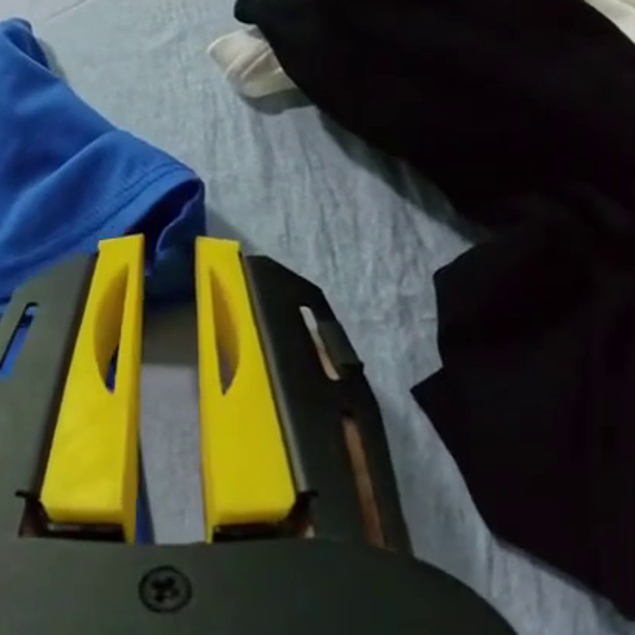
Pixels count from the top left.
depth of the point at x=378, y=14: 13.8cm
estimated depth of the point at x=154, y=449: 18.4cm
the point at x=251, y=459 distance from viewpoint: 7.0cm
the point at x=462, y=248 distance to camera: 20.3cm
